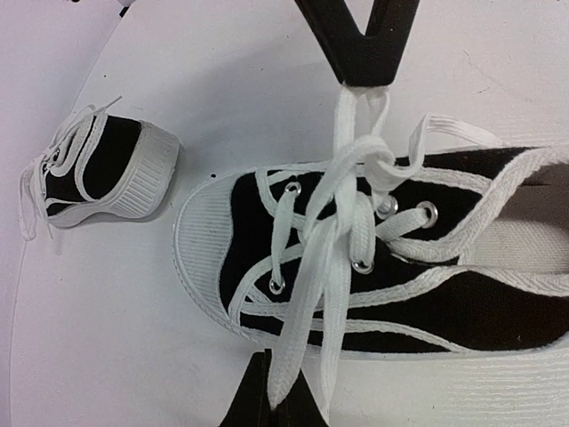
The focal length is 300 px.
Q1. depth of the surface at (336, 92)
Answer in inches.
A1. 7.8

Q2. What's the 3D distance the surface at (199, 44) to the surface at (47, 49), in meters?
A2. 0.381

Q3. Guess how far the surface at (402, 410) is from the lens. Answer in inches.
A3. 4.7

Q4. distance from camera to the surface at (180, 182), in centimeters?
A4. 23.3

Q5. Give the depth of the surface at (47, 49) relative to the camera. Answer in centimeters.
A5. 40.4

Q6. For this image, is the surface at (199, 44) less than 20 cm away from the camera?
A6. no

